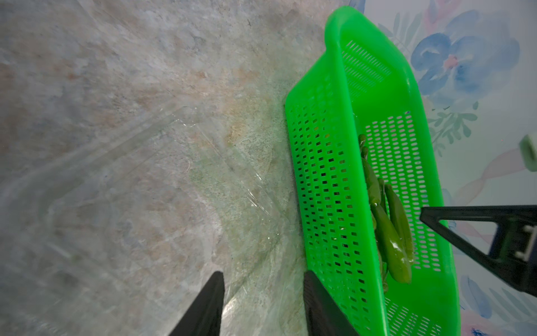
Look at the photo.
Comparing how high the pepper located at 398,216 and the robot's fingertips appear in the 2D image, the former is higher.
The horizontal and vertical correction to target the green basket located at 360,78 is 5.6 in right and 3.0 in up.
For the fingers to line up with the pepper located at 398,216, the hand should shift 6.8 in right.
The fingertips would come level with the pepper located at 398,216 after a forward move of 5.1 in.
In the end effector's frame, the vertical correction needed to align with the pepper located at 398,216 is 2.8 in down.
